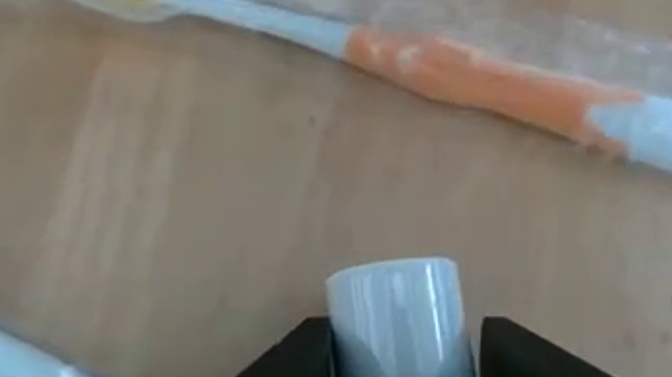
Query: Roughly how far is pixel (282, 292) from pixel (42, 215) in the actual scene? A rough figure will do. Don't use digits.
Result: Four centimetres
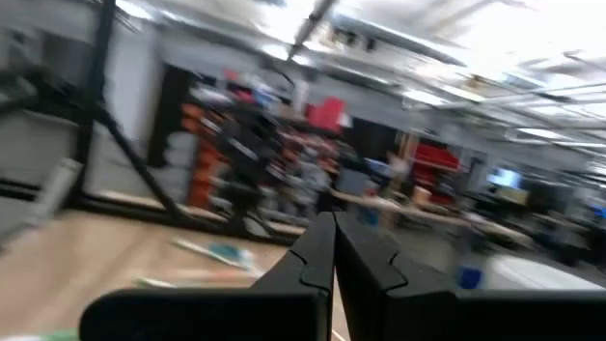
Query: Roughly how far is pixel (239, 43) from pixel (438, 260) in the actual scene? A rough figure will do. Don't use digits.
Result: Three hundred ninety-nine centimetres
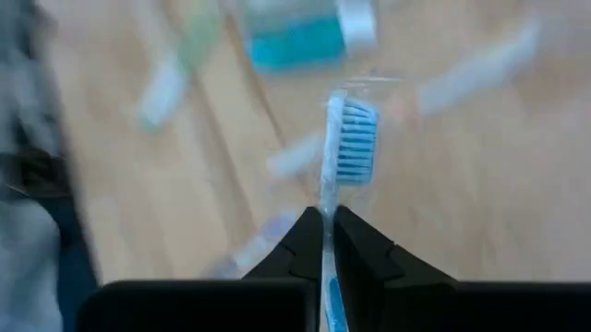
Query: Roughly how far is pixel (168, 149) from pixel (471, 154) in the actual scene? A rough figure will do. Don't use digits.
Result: Twenty-two centimetres
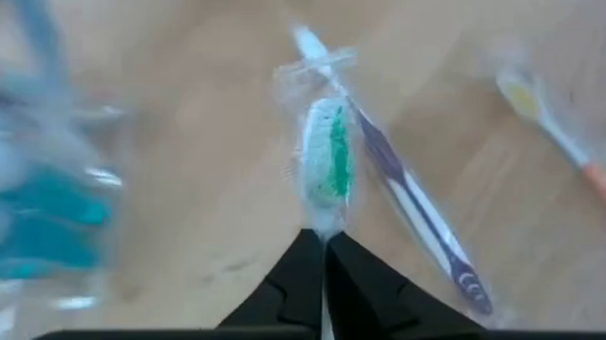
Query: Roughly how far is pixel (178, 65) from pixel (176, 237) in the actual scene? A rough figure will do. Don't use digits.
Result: Eleven centimetres
